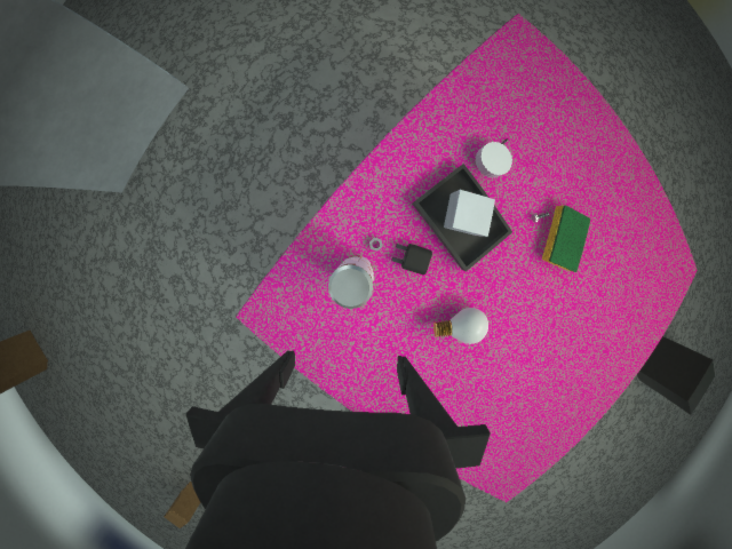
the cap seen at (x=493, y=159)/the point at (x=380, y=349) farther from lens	point at (x=380, y=349)
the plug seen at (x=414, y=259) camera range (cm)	44.9
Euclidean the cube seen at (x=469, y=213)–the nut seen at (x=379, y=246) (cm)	15.0
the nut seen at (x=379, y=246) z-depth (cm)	46.7
